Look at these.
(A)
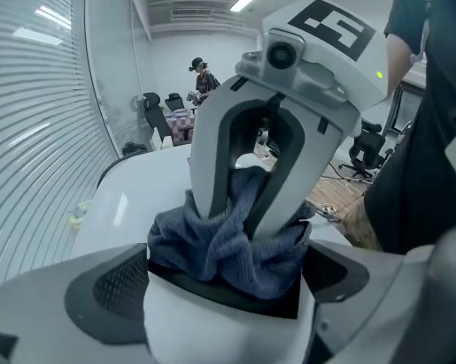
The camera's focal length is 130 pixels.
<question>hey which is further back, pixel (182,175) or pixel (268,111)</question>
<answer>pixel (182,175)</answer>
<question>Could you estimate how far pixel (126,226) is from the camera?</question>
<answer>about 5.0 in</answer>
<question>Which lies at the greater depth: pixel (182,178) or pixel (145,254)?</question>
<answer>pixel (182,178)</answer>
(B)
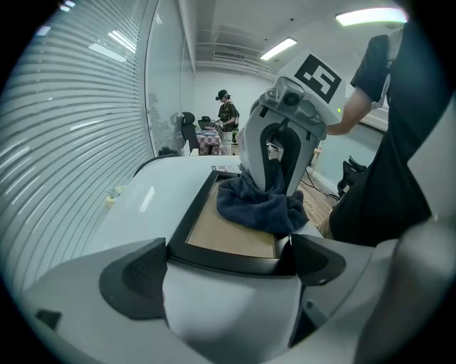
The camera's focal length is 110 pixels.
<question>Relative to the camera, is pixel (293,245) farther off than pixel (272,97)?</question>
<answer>no</answer>
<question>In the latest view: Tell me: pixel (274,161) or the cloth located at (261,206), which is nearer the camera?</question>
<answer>the cloth located at (261,206)</answer>
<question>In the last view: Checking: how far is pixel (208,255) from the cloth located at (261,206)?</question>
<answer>about 2.6 in</answer>
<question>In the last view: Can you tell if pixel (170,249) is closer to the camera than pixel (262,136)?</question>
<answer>yes</answer>
